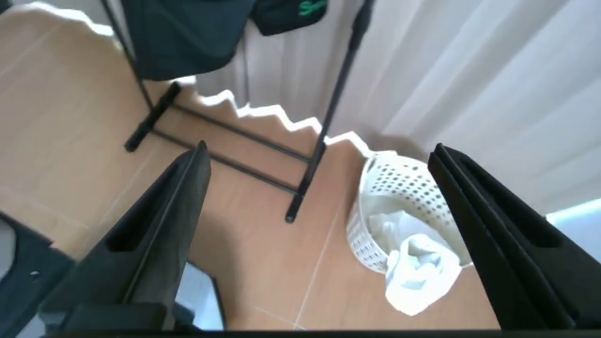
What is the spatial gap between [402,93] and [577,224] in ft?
2.82

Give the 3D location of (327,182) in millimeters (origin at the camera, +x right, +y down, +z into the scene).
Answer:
(129, 53, 1354)

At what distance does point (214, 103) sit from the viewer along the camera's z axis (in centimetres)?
149.8

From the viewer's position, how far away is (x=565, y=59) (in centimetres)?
72.4

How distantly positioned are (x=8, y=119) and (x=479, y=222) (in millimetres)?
1804

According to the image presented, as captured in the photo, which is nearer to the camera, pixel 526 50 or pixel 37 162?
pixel 526 50

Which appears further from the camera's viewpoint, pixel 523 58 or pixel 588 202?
pixel 588 202

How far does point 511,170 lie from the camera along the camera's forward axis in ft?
3.77

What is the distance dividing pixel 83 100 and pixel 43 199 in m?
0.50

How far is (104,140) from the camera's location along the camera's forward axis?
132.1 cm

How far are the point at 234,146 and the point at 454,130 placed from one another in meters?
0.93

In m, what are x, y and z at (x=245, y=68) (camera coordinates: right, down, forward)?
(-0.224, -0.434, 1.265)

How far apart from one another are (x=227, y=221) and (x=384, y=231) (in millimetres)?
611

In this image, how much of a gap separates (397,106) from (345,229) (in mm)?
533

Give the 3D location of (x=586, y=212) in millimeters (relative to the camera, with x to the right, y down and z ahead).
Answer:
(1089, 157, 1118)

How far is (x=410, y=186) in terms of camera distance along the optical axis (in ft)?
3.99

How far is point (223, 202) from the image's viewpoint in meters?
1.25

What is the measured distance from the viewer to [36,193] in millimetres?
1167

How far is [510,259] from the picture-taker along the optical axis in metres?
0.12

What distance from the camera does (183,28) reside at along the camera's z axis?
2.337 ft

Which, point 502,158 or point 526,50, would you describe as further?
point 502,158
